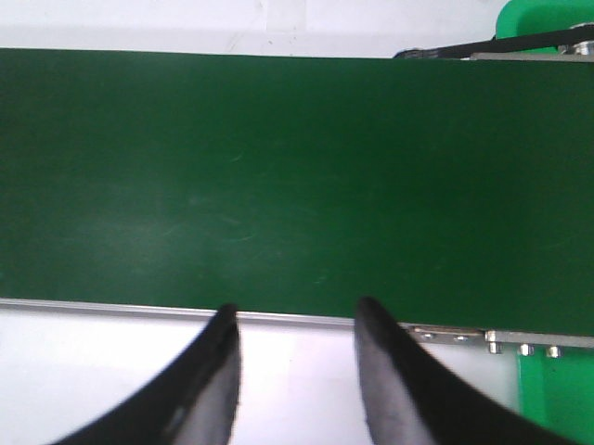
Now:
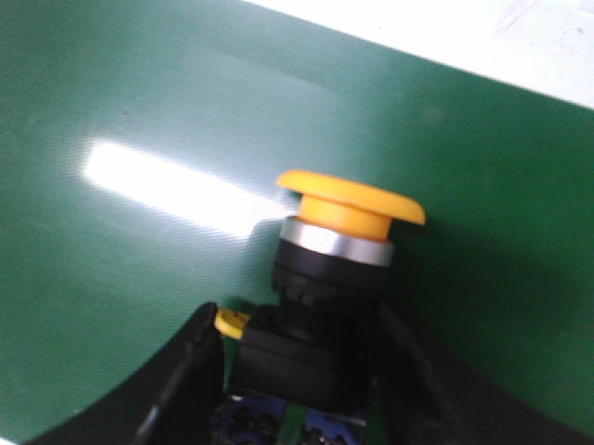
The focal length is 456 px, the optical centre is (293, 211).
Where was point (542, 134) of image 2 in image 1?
[198, 74]
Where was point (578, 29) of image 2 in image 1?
[269, 41]
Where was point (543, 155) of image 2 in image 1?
[200, 82]
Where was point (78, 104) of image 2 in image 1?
out of view
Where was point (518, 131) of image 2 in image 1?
[186, 75]
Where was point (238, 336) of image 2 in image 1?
on the gripper
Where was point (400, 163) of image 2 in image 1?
[131, 103]
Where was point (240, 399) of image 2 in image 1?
on the gripper
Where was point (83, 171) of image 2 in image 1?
out of view
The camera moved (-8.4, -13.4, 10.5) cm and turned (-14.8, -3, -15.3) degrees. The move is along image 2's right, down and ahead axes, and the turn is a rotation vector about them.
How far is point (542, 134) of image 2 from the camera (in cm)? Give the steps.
In image 1: (198, 74)
Lens distortion: small
Without the rotation = (198, 74) rotated by (14.8, 3, 15.3) degrees = (273, -86)
Disparity in x = 273 - 542 = -269 px
Pixels from centre = 273 - 293 = -20 px
Depth = (focal length * move right - pixels from centre * move ahead) / disparity = (456 * (-8.4) - (-20) * 10.5) / (-269) = (-3830.4 - (-210)) / (-269) = -3620.4 / (-269) = 13.5 cm
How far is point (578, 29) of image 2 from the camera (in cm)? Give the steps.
In image 1: (269, 41)
Lens distortion: small
Without the rotation = (269, 41) rotated by (14.8, 3, 15.3) degrees = (361, -107)
Disparity in x = 361 - 578 = -217 px
Pixels from centre = 361 - 293 = 68 px
Depth = (focal length * move right - pixels from centre * move ahead) / disparity = (456 * (-8.4) - 68 * 10.5) / (-217) = (-3830.4 - 714) / (-217) = -4544.4 / (-217) = 20.9 cm
